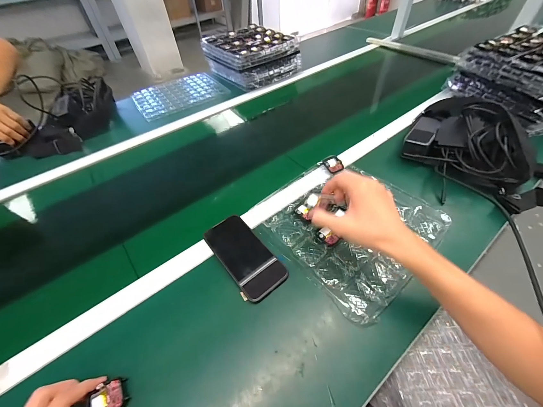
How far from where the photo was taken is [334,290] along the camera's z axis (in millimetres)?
379

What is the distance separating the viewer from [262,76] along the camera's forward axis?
85.6 centimetres

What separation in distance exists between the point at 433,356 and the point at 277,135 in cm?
101.7

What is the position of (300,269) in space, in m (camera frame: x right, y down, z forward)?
(0.049, 0.111, 0.408)

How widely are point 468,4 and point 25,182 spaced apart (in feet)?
8.13

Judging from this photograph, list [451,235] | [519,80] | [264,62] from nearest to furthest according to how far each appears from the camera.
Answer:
[451,235] < [519,80] < [264,62]

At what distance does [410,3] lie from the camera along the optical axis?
107.1 cm

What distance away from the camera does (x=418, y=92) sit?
110.5 cm

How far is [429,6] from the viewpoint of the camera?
1.73 m

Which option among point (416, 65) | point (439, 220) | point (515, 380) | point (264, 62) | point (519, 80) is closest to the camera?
point (515, 380)

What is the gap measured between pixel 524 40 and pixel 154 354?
116.3 centimetres

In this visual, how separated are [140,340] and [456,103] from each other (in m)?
0.82

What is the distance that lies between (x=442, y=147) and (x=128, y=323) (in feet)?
2.25

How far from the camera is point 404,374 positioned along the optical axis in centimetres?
81.9

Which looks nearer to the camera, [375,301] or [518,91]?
[375,301]

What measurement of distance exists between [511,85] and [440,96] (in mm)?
170

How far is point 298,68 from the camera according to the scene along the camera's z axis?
94.9cm

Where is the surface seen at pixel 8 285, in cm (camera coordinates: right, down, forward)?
(-109.5, 33.9, 100.4)

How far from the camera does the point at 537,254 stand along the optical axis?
1.24 meters

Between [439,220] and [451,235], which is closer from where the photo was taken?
[439,220]

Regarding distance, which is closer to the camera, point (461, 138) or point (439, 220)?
point (439, 220)

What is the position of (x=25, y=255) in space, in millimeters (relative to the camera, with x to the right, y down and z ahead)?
(-1041, 222, 1020)

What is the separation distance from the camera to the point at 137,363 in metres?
0.33
